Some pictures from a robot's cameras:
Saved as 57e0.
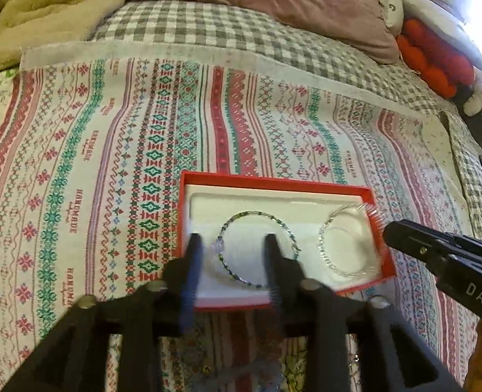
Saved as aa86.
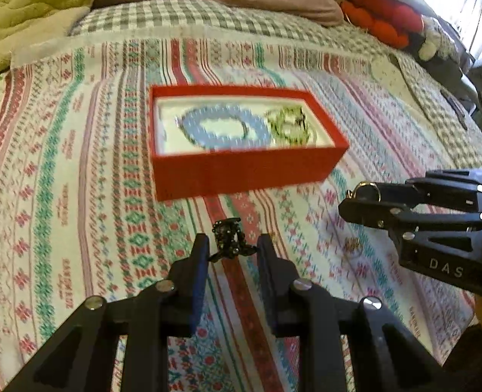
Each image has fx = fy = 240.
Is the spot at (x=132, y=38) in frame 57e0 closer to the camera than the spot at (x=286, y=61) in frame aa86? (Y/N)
Y
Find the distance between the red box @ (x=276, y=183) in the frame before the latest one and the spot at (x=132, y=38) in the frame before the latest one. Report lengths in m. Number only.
0.281
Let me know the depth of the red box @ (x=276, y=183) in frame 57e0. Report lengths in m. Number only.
0.181
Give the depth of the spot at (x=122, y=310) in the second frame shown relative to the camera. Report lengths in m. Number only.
0.067
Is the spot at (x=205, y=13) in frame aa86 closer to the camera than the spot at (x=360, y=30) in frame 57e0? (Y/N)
Y
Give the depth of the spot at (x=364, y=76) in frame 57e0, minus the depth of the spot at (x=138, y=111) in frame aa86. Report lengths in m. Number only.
0.153
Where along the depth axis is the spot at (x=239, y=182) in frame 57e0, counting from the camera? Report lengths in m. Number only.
0.174
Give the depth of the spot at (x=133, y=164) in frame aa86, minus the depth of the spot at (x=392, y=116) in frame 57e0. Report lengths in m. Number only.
-0.172
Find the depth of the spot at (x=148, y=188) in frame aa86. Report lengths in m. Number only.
0.195
